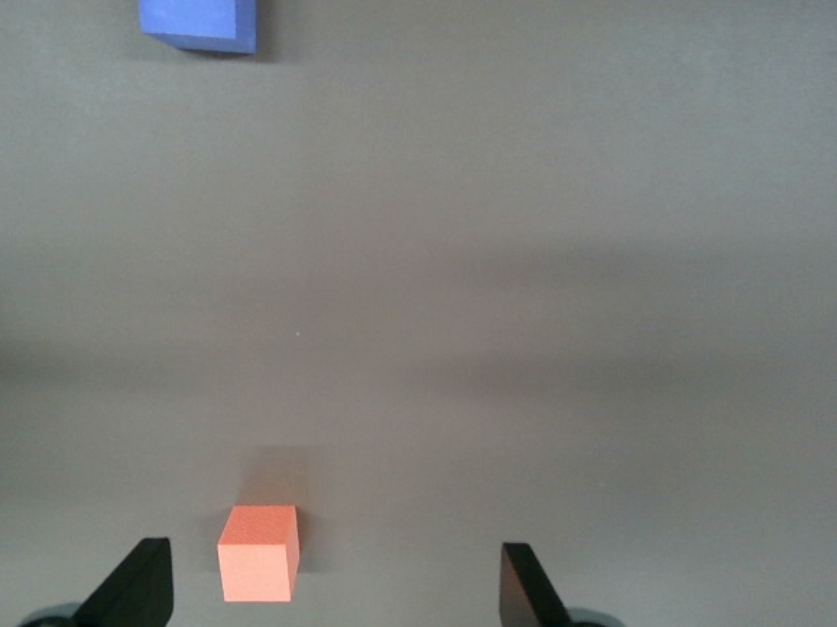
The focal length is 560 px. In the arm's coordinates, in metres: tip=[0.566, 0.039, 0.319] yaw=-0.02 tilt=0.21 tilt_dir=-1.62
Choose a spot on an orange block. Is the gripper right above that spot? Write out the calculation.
Orange block: pixel (259, 552)
Where the gripper would land: (362, 299)
Error right in the image ≈ -0.092 m
Error up in the image ≈ -0.212 m
Image right, in the arm's axes = (cos(yaw), sin(yaw)) = (cos(-0.02), sin(-0.02)) = (1.000, -0.020)
Image up, in the arm's axes = (-sin(yaw), cos(yaw)) = (0.020, 1.000)
Move = error right · image right + error up · image up = -0.092 · (1.000, -0.020) + (-0.212) · (0.020, 1.000) = (-0.096, -0.210) m
Target = tip + move = (0.566, 0.039) + (-0.096, -0.210) = (0.470, -0.171) m
Length of the move = √((-0.096)² + (-0.210)²) = 0.231 m
Lined up (within 0.02 m)? 0.231 ≥ 0.02, so no
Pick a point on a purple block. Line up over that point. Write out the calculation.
Purple block: pixel (201, 25)
Where the gripper would land: (362, 299)
Error right in the image ≈ -0.096 m
Error up in the image ≈ 0.191 m
Image right, in the arm's axes = (cos(yaw), sin(yaw)) = (cos(-0.02), sin(-0.02)) = (1.000, -0.020)
Image up, in the arm's axes = (-sin(yaw), cos(yaw)) = (0.020, 1.000)
Move = error right · image right + error up · image up = -0.096 · (1.000, -0.020) + 0.191 · (0.020, 1.000) = (-0.092, 0.193) m
Target = tip + move = (0.566, 0.039) + (-0.092, 0.193) = (0.474, 0.232) m
Length of the move = √((-0.092)² + 0.193²) = 0.214 m
Lined up already (within 0.02 m)? 0.214 ≥ 0.02, so no
